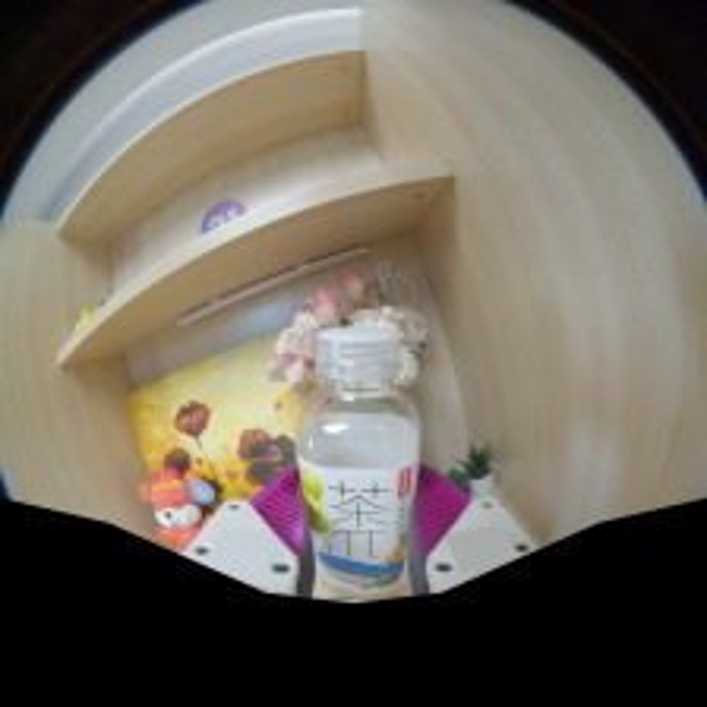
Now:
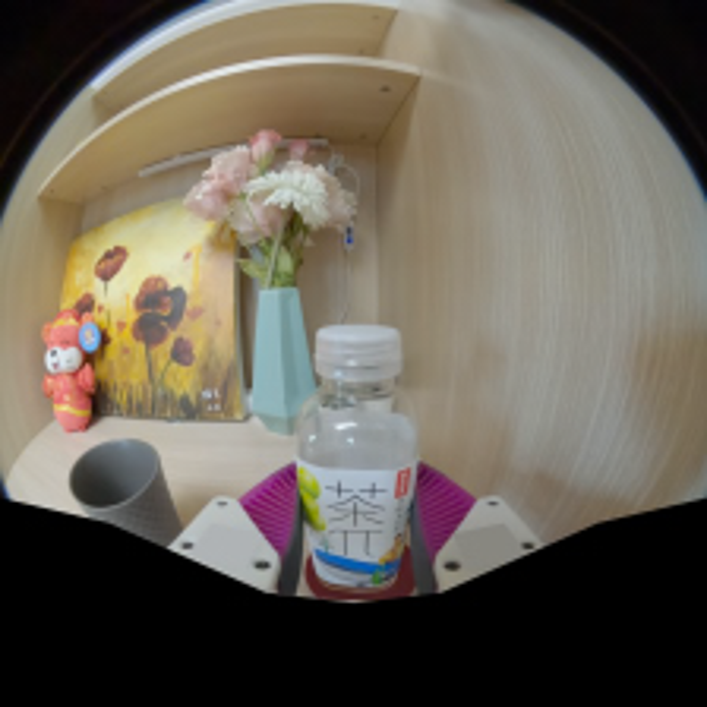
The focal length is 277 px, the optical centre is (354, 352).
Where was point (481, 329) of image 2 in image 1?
[562, 458]
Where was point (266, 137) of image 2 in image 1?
[328, 299]
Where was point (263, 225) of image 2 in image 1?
hidden
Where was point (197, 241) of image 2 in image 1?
[283, 390]
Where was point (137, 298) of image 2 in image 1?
[240, 450]
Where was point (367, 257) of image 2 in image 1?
[440, 354]
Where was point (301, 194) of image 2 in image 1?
hidden
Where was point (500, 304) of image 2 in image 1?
[575, 450]
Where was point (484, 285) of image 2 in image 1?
[564, 432]
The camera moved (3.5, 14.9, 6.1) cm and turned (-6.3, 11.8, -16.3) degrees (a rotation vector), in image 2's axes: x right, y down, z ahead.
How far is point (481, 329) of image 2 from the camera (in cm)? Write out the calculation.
In image 1: (562, 458)
Lens distortion: too large to triangulate
Estimated depth: about 19.0 cm
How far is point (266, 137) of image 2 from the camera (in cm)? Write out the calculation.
In image 1: (328, 299)
Lens distortion: too large to triangulate
Estimated depth: about 24.5 cm
